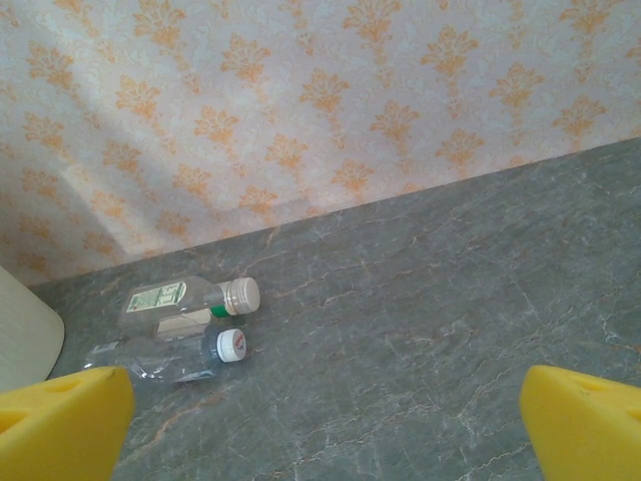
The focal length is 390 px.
[request] Along the direction of approach, how far does the blue-capped bottle located at (170, 356) lie ahead of the tips, in millimetres? Digits only.
[reply] 238
[request] How far away along the pointing direction is the green-labelled bottle located at (190, 298) from the gripper fingertips, in millimetres? Digits only.
[reply] 300
[request] How much lateral travel brings the tool tip in line with the blue-capped bottle located at (170, 356), in millimetres? Digits only. Positive means left.
[reply] +159
[request] right of the claw: the green-labelled bottle located at (190, 298)?
[reply] No
